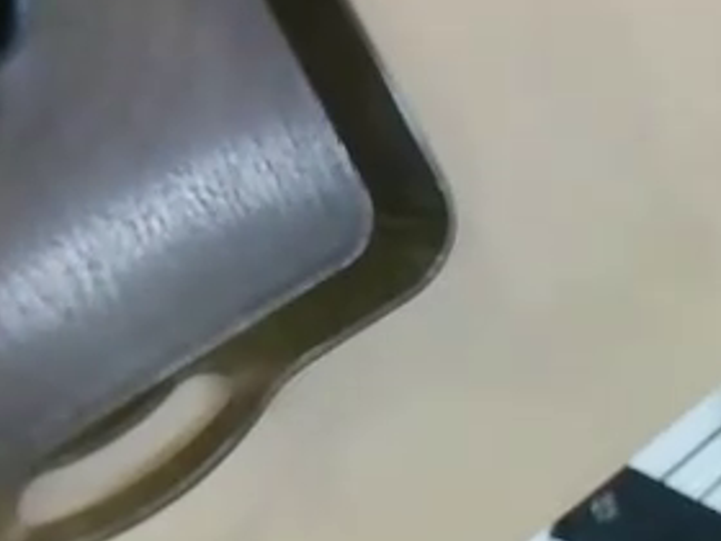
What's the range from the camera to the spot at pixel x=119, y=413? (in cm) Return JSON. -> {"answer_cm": 31.4}
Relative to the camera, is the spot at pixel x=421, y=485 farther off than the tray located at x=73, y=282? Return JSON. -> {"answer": true}
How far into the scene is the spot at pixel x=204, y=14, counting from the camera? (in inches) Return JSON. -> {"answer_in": 13.5}
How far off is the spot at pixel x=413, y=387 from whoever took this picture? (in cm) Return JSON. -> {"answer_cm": 36.8}
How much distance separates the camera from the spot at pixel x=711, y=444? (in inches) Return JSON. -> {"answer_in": 24.1}
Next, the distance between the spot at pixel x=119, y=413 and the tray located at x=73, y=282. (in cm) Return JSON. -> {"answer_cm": 4.8}
